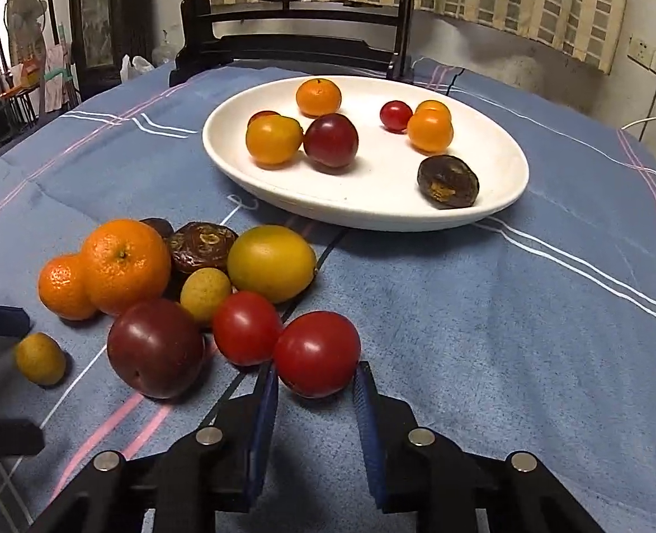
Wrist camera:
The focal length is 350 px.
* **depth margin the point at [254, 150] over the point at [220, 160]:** 34 millimetres.
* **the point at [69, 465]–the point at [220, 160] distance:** 185 millimetres.
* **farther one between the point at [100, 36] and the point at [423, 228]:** The point at [100, 36].
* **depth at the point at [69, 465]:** 97 millimetres.
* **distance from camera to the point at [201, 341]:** 131 millimetres.
